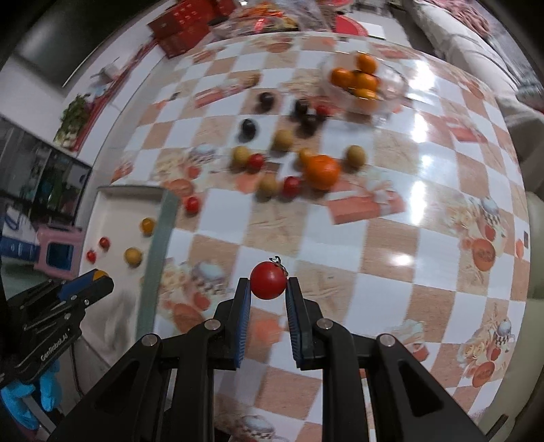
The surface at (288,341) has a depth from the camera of 201 millimeters.
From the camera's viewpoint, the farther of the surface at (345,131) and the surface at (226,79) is the surface at (226,79).
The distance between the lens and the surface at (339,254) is 208 millimeters.
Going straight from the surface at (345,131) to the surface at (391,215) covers 123 millimeters.
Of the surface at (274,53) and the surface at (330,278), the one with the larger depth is the surface at (274,53).
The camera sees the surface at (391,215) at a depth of 202 millimeters.
